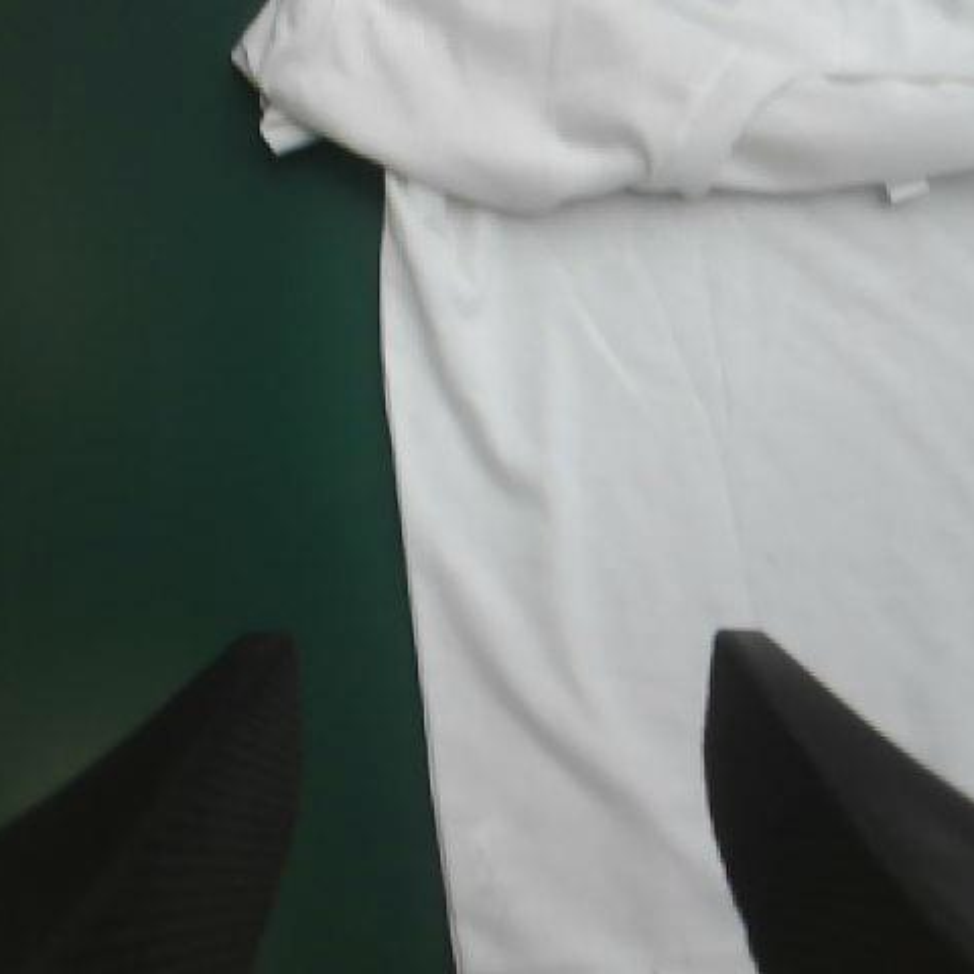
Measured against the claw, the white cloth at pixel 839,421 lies right.
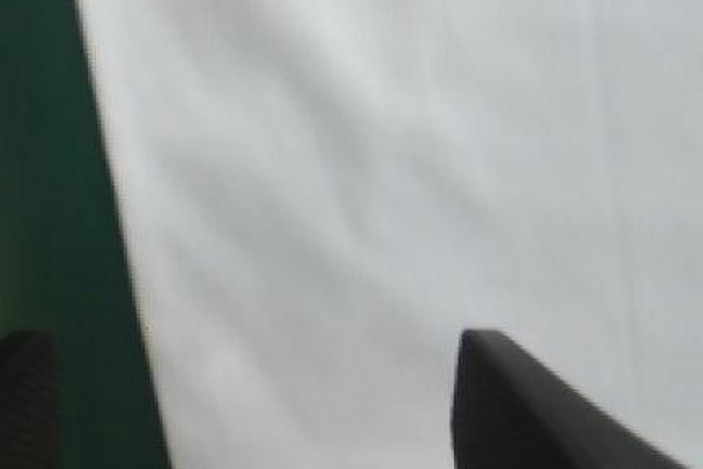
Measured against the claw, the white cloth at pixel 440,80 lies right.
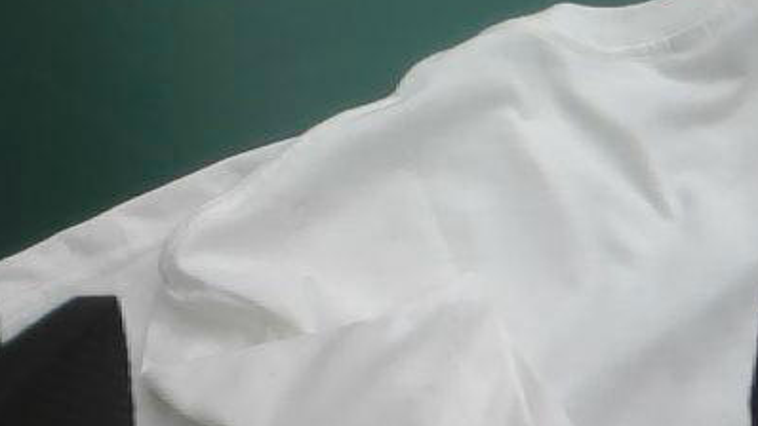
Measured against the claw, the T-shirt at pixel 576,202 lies right.
